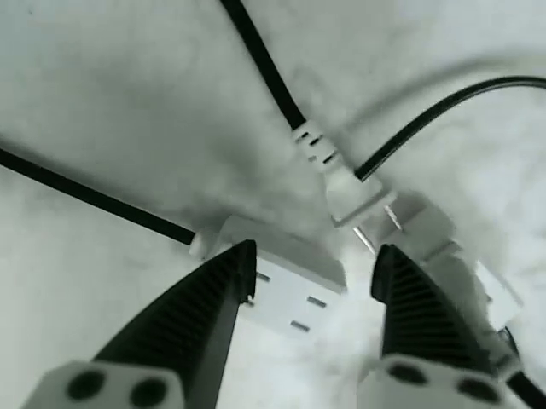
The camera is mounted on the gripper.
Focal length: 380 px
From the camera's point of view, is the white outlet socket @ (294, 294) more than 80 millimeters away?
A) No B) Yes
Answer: B
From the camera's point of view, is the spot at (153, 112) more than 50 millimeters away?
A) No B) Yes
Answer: B
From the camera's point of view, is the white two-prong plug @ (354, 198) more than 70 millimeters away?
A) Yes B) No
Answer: A
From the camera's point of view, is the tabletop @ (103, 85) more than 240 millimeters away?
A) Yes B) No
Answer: B
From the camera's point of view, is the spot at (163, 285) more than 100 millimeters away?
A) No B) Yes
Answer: B
